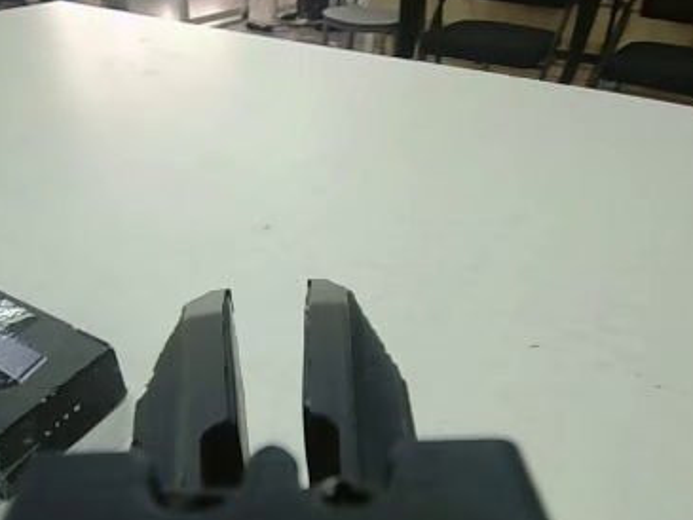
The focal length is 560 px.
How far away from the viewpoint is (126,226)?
30.9 centimetres

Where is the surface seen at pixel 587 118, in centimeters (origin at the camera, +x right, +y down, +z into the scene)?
(19.5, -11.3, 49.8)

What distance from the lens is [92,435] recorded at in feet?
0.61

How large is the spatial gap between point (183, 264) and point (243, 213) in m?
0.06

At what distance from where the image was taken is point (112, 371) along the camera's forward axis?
19.3 cm

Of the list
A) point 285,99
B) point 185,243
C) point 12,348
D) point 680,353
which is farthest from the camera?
point 285,99

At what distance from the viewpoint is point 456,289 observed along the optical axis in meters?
0.28

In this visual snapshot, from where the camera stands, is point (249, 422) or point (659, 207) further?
point (659, 207)

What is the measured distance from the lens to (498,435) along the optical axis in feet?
0.66

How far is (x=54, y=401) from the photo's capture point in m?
0.17

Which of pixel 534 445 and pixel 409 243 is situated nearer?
pixel 534 445

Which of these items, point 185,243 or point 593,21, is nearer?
point 185,243

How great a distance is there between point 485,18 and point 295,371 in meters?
2.70

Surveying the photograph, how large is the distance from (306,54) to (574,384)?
0.52 m

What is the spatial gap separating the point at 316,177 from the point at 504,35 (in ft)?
7.17

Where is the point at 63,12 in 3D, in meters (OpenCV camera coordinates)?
(-0.403, -0.353, 0.806)

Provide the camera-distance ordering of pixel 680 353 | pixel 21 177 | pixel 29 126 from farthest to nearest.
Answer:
pixel 29 126, pixel 21 177, pixel 680 353

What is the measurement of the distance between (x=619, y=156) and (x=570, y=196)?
87 mm

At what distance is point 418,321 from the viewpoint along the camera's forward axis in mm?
254

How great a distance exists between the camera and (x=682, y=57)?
220.2cm

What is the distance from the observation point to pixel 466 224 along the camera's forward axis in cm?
33.3

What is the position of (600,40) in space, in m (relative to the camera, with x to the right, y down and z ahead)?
(1.002, -0.862, 2.467)

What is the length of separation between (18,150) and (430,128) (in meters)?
0.31
